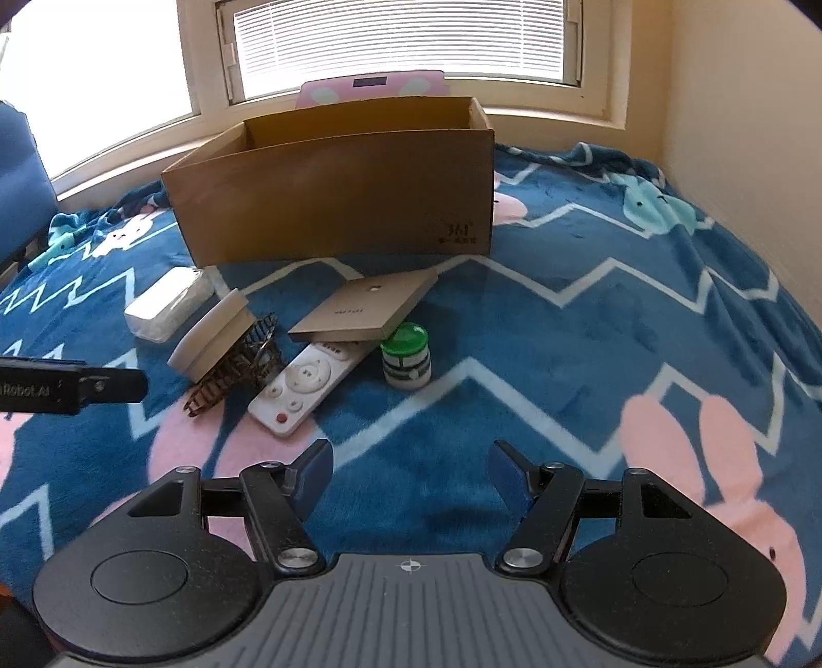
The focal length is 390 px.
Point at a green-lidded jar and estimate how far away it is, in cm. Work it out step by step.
Pixel: (405, 359)
Edge pixels: (401, 323), (409, 390)
Apparent size = sqrt((409 - 401)^2 + (390 - 323)^2) = 67 px
Real size: about 4.4 cm
Depth = focal length * real size / apparent size = 390 * 4.4 / 67 = 25.6 cm
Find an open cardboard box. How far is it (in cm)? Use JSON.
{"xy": [334, 189], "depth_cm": 32.7}
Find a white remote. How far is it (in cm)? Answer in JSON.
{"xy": [303, 383], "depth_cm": 24.4}
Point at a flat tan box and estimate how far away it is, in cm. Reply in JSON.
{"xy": [368, 308], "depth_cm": 27.0}
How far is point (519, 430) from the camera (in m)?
0.220
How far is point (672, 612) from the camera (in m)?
0.037
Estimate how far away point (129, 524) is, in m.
0.055
